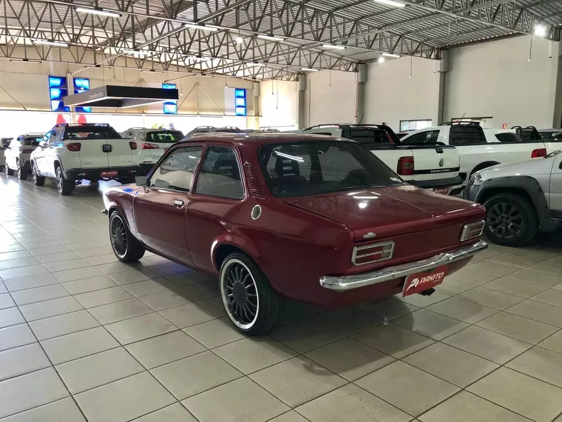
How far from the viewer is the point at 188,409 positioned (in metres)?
2.67

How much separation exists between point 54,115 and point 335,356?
3003 cm

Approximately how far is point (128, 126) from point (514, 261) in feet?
95.7

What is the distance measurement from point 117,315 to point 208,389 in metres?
1.62

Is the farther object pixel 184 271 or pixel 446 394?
pixel 184 271

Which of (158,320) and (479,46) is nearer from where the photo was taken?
(158,320)

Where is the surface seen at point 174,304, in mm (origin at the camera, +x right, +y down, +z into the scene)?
(-1043, 913, 4355)

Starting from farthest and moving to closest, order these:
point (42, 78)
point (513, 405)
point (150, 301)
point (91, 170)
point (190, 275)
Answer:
point (42, 78), point (91, 170), point (190, 275), point (150, 301), point (513, 405)

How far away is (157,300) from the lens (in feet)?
14.6

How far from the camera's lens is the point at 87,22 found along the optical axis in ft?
69.3

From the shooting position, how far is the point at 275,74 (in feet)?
105

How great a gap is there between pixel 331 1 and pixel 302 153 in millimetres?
14018

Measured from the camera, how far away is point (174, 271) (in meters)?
5.42

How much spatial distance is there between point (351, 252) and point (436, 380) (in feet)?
3.43

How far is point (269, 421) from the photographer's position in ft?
8.32

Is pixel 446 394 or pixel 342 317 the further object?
pixel 342 317

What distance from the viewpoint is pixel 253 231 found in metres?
3.32

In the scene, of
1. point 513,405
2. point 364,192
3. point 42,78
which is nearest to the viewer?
point 513,405

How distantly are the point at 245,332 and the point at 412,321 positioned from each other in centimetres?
146

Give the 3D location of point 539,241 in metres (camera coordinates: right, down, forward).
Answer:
(3.89, 0.46, 6.72)

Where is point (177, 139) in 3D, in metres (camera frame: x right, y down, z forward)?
(-3.17, -2.19, 13.72)

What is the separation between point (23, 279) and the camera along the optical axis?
5188mm

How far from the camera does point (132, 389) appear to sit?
2889 mm
